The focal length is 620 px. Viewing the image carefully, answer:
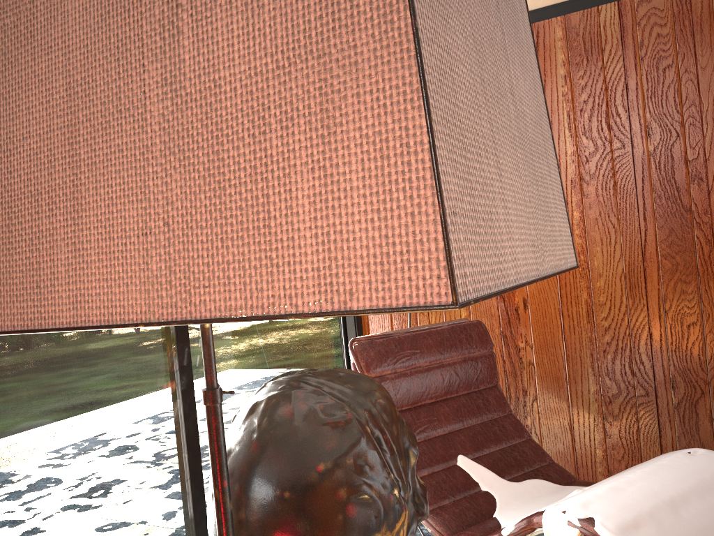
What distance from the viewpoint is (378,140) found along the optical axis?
249mm

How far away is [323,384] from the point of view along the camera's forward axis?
394 millimetres

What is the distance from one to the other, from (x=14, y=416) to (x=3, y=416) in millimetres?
26

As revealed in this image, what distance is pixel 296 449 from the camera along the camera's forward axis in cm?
36

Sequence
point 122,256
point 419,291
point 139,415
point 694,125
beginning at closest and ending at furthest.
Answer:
1. point 419,291
2. point 122,256
3. point 139,415
4. point 694,125

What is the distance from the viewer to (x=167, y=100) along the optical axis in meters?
0.30

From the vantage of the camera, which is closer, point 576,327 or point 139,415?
point 139,415

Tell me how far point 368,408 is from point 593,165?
2.15 metres

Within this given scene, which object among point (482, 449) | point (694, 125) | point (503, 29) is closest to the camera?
point (503, 29)

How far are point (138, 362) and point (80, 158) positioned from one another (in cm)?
143

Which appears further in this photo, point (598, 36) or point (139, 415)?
point (598, 36)

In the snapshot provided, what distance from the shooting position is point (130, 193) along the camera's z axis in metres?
0.31

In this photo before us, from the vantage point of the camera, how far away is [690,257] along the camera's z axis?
7.10 feet

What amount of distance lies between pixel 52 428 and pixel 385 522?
129cm

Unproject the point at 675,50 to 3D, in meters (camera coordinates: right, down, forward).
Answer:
(1.11, -0.76, 2.15)

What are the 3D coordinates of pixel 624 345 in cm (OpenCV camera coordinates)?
(98, 29, 228)

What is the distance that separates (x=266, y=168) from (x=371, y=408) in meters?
0.18

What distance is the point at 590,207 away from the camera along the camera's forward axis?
2.31 meters

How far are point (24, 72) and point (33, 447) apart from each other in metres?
1.25

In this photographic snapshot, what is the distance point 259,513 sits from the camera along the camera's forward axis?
0.34 meters

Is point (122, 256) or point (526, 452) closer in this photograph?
point (122, 256)

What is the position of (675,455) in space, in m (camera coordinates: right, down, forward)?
(0.81, 0.48, 1.57)

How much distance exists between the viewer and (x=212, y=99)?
29 centimetres
